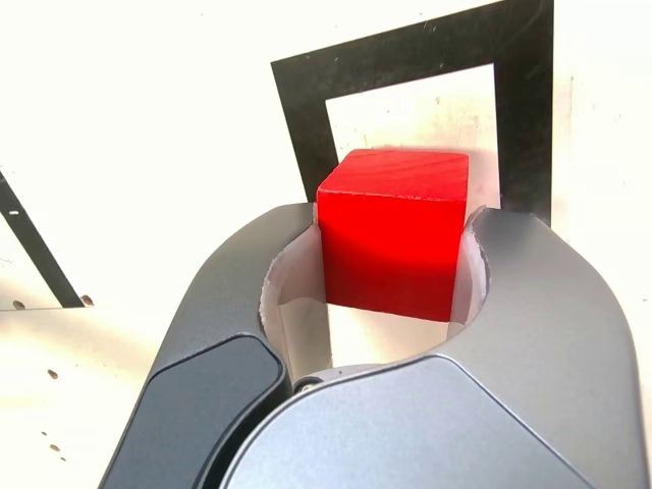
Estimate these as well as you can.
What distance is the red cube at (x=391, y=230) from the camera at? The distance between the lens and the red cube at (x=391, y=230) is 4.3 in.
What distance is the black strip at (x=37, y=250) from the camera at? The distance between the lens and the black strip at (x=37, y=250) is 9.4 in.
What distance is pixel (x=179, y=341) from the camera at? The distance between the lens and pixel (x=179, y=341) is 3.0 in.
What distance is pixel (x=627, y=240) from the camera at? The distance between the lens and pixel (x=627, y=240) is 6.0 in.
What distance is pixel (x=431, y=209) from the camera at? The distance between the lens and pixel (x=431, y=209) is 4.1 in.
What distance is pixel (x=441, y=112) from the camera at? The distance between the lens and pixel (x=441, y=112) is 5.7 in.
